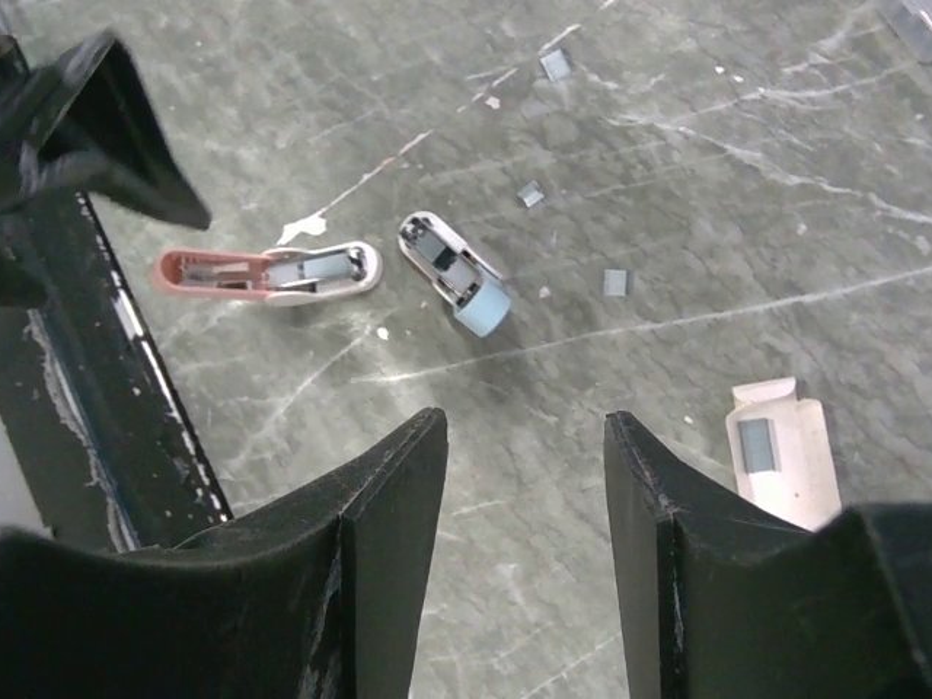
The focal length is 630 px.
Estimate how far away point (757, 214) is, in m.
0.313
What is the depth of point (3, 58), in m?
0.213
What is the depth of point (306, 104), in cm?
38.0
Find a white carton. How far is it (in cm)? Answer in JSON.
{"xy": [784, 460], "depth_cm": 29.5}
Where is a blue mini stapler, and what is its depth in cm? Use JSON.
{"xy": [453, 273], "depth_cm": 32.7}
